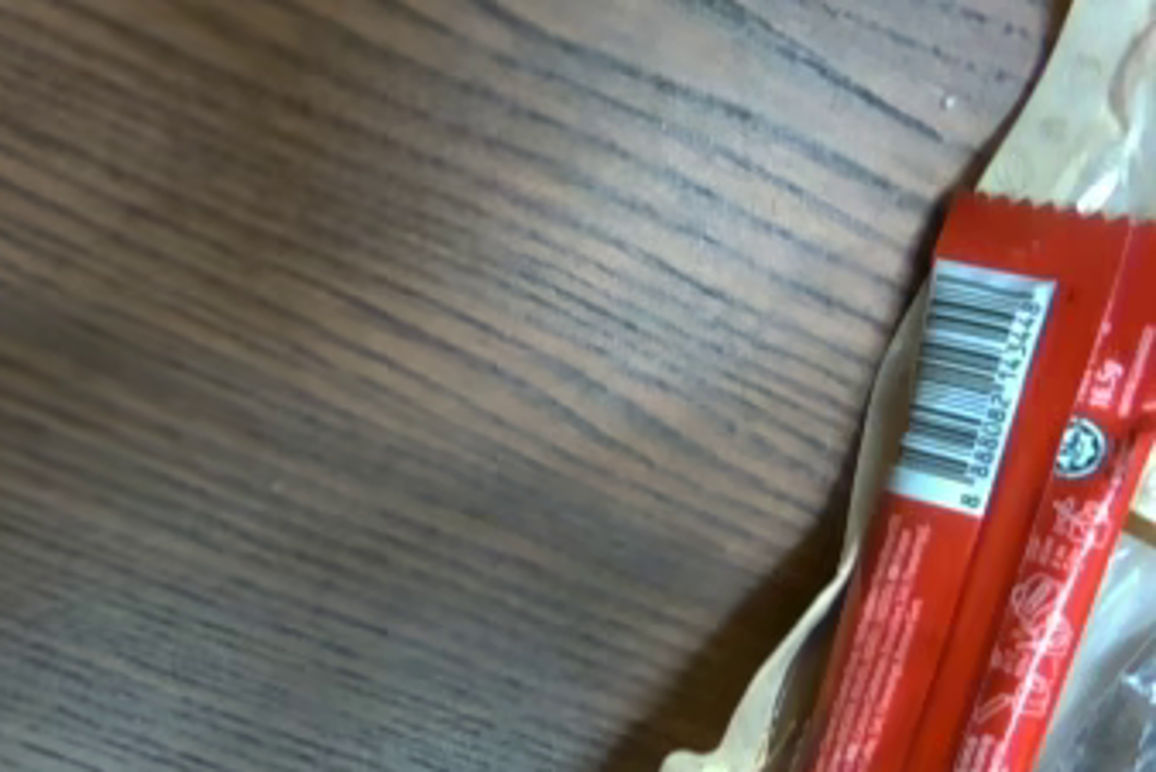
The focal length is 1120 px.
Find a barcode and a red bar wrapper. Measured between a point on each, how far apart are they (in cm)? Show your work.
Barcode: at (989, 303), depth ≈ 14.9 cm
Red bar wrapper: at (1065, 300), depth ≈ 14.5 cm
Offset across the image ≈ 0.8 cm
Depth offset = 14.9 - 14.5 = 0.4 cm
Distance = sqrt(offset across the image^2 + depth offset^2) = sqrt(0.8^2 + 0.4^2) = 0.9 cm
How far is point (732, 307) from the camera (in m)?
0.160
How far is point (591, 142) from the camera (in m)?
0.153
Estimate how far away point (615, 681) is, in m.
0.174
